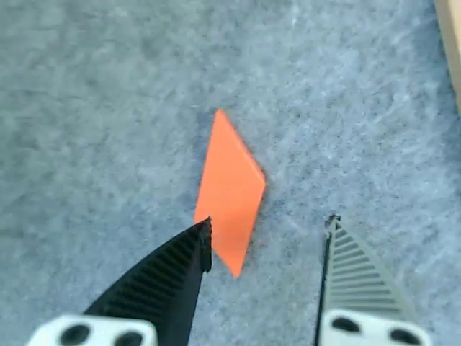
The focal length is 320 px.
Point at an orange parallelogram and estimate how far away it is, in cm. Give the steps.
Pixel: (230, 190)
Edges: (200, 187), (261, 199)
Apparent size = sqrt((261 - 200)^2 + (199 - 187)^2) = 62 px
Actual size ≈ 2.5 cm
Distance = focal length * actual size / apparent size = 320 * 2.5 / 62 = 12.9 cm
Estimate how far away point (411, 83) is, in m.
0.121
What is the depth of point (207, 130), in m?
0.132
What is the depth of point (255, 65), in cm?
12.2
